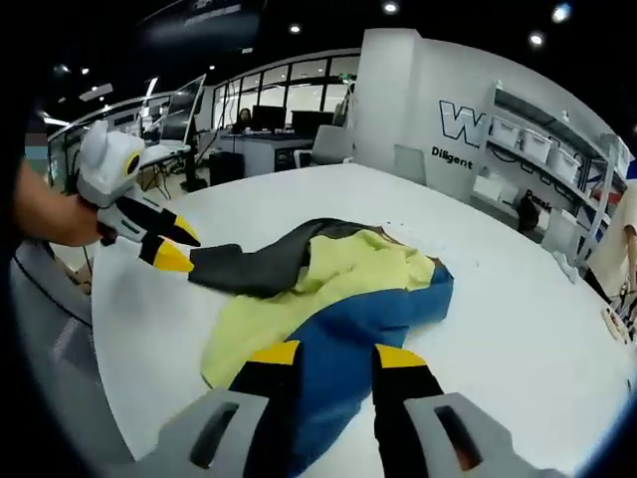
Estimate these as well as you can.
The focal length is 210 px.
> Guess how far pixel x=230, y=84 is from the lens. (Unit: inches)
161.8 inches
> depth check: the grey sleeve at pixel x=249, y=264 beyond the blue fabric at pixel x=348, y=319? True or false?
true
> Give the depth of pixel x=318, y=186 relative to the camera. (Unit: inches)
25.0 inches
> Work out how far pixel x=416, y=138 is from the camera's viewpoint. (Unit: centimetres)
216.8 centimetres
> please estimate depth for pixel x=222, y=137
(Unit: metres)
2.311 metres
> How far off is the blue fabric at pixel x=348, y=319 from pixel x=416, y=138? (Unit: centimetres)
264.7 centimetres
